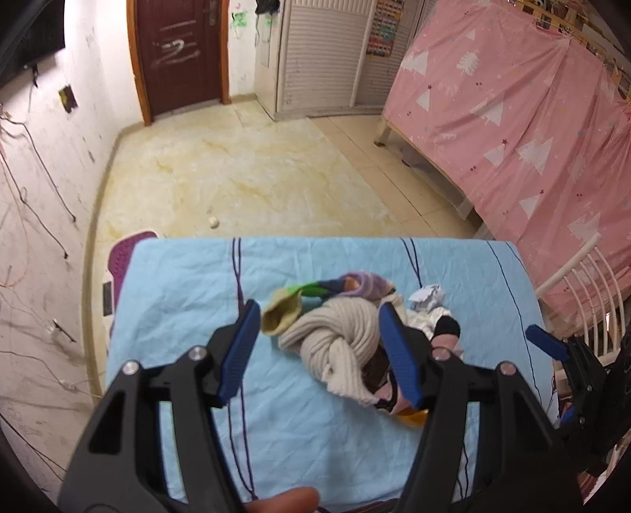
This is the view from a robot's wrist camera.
Depth to the small scrap @ (x=213, y=223), please. No need to be exact. Roughly 1218 mm.
Depth to the purple sock @ (x=364, y=284), please. No need to be exact. Roughly 205 mm.
Depth to the orange bottle @ (x=410, y=418), please. No need to be exact. Roughly 160 mm.
Depth to the crumpled white paper @ (x=428, y=296), please. No need to be exact. Roughly 231 mm.
Depth to the cream knitted sock @ (x=339, y=343), please. No need to be exact. Roughly 178 mm.
Depth to pixel (x=268, y=428), please. No need to be exact. Roughly 166 mm.
If I'm looking through this camera, how far away is pixel (x=225, y=74)? No need to be exact. I'd say 1755 mm.
